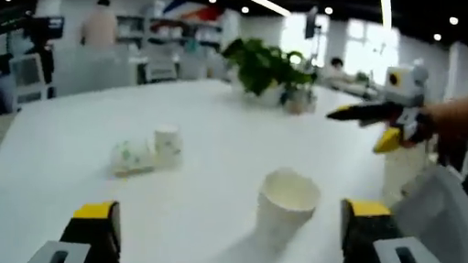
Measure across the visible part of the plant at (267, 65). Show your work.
True size ≈ 23.5 cm
Endpoints: (242, 82), (286, 53)
Size in the image = √((286 - 242)² + (82 - 53)²) = 53 px
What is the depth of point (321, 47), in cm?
487.1
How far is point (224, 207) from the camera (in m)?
0.30
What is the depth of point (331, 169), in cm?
42.1
